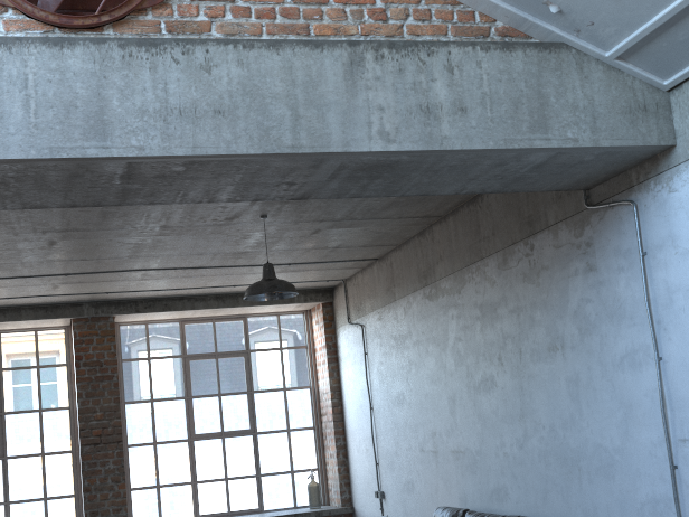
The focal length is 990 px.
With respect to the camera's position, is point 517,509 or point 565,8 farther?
point 517,509

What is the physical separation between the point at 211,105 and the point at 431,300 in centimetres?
535

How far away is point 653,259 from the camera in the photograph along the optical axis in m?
6.51

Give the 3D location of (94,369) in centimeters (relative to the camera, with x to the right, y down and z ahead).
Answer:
(-332, 148, 1310)

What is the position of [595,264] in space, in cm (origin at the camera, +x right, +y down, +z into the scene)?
(182, 5, 721)

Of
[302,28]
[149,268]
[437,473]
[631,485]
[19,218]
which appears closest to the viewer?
[302,28]

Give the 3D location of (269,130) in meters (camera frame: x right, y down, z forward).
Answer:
(-0.42, -0.71, 5.52)

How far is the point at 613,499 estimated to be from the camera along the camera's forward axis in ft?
23.3

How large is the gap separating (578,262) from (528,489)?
7.13 feet

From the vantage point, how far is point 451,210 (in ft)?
32.0

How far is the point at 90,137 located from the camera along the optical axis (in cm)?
525

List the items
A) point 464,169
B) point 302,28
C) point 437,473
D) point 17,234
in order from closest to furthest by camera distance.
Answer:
point 302,28 → point 464,169 → point 17,234 → point 437,473

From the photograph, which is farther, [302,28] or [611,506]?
[611,506]

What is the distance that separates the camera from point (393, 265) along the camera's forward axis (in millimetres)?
11517

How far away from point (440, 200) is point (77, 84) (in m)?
4.62

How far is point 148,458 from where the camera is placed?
13.8 m

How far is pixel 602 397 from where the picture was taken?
7192 millimetres

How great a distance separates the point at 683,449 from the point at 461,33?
9.70 feet

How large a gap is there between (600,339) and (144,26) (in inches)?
152

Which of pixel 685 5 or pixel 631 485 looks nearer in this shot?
pixel 685 5

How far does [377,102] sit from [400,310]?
581 cm

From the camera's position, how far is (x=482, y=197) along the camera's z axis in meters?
9.04

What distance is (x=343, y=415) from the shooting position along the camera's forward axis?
1385 centimetres
